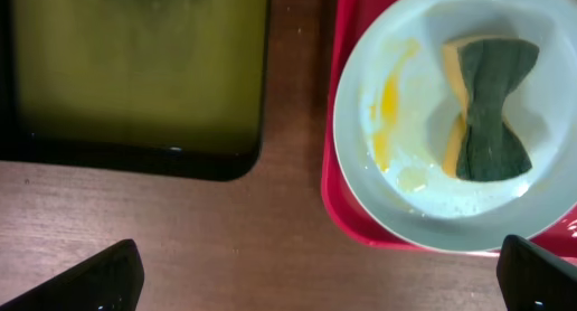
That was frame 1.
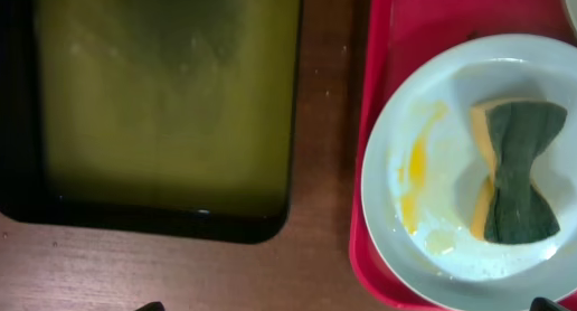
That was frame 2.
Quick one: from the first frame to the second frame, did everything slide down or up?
down
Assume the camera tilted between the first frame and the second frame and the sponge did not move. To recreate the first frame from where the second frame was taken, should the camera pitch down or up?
down
